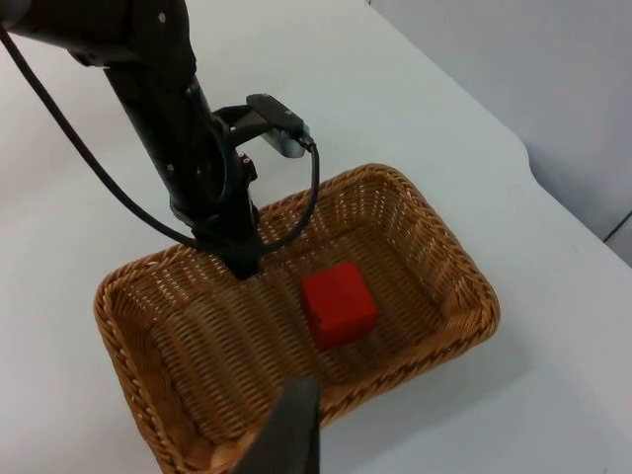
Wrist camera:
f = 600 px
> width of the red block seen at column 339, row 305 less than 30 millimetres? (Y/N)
N
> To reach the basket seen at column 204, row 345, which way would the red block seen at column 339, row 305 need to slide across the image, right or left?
left
